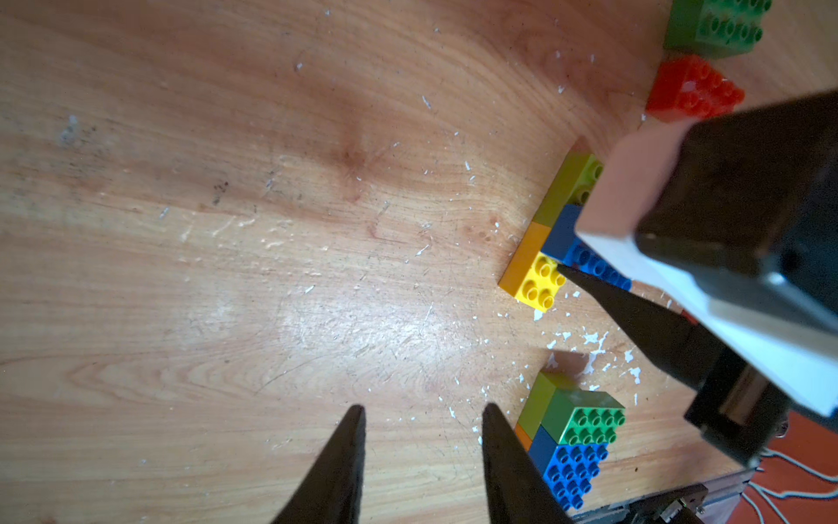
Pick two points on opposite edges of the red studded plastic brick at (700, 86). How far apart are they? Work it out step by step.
True size ~ 5.4 cm
Edge pixels: (651, 91), (734, 84)
Size in pixels = sqrt((734 - 651)**2 + (91 - 84)**2) = 83 px
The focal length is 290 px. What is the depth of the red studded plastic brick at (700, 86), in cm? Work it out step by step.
Depth = focal length * true size / size in pixels = 290 * 5.4 / 83 = 18.9 cm
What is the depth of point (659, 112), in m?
0.203
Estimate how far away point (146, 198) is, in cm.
12.3
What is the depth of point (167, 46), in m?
0.113
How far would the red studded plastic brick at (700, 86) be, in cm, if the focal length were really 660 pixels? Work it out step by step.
Depth = focal length * true size / size in pixels = 660 * 5.4 / 83 = 42.9 cm
